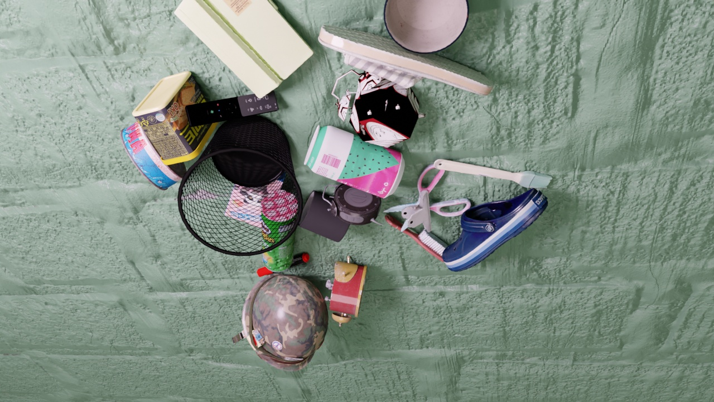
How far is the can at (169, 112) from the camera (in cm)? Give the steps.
Endpoints: (156, 84), (200, 153)
True size ~ 13.9 cm
Size in pixels = sqrt((200 - 156)**2 + (153 - 84)**2) = 82 px
Focal length ~ 510 px
Depth = focal length * true size / size in pixels = 510 * 13.9 / 82 = 86.5 cm
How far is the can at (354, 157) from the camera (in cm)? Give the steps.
Endpoints: (309, 144), (401, 178)
True size ~ 17.5 cm
Size in pixels = sqrt((401 - 309)**2 + (178 - 144)**2) = 98 px
Depth = focal length * true size / size in pixels = 510 * 17.5 / 98 = 91.1 cm
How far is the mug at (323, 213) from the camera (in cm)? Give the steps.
Endpoints: (304, 206), (349, 225)
True size ~ 10.0 cm
Size in pixels = sqrt((349 - 304)**2 + (225 - 206)**2) = 49 px
Depth = focal length * true size / size in pixels = 510 * 10.0 / 49 = 104.1 cm
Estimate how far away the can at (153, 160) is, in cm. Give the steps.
Endpoints: (122, 130), (179, 181)
True size ~ 13.9 cm
Size in pixels = sqrt((179 - 122)**2 + (181 - 130)**2) = 76 px
Depth = focal length * true size / size in pixels = 510 * 13.9 / 76 = 93.3 cm
